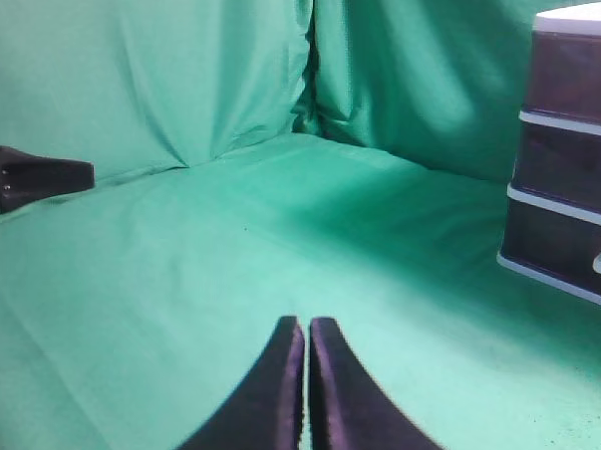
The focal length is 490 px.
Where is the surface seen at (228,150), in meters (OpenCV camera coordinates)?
(-0.156, -0.162, 1.059)

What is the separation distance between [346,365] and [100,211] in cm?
82.3

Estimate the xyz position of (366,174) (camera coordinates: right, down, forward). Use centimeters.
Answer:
(12.3, -9.4, 90.8)

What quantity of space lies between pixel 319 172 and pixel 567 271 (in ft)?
1.597

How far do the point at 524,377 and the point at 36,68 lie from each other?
0.771 meters

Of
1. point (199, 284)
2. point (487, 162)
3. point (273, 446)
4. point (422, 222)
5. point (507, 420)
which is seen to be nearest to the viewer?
point (273, 446)

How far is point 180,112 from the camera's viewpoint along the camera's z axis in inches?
36.59

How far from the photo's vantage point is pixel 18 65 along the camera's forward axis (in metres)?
0.729

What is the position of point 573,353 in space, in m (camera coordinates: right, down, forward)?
(0.260, 0.122, 0.471)

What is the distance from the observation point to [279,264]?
64.8 centimetres

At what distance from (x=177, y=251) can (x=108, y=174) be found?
0.982ft

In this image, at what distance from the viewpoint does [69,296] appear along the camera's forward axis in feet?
2.019

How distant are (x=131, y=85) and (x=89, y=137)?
0.380 feet

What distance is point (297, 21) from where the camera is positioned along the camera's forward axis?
0.999 meters

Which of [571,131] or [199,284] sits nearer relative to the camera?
[571,131]

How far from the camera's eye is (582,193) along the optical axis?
0.512 m

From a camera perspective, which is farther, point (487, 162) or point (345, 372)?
point (487, 162)

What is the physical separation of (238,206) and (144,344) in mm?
339

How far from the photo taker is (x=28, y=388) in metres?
0.480

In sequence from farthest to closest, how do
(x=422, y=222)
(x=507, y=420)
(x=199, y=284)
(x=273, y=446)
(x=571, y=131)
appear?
(x=422, y=222) → (x=199, y=284) → (x=571, y=131) → (x=507, y=420) → (x=273, y=446)

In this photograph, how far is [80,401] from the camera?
1.512 feet

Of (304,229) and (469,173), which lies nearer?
(304,229)

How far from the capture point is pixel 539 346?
48.2 cm
